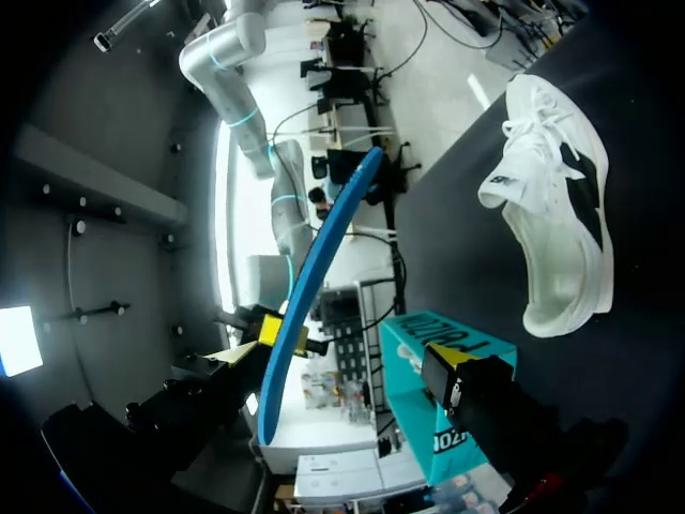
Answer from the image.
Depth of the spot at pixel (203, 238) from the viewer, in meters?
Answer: 2.80 meters
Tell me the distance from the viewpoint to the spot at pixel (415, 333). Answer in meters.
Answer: 0.47 meters
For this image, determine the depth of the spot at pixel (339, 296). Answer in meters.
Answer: 2.76 meters
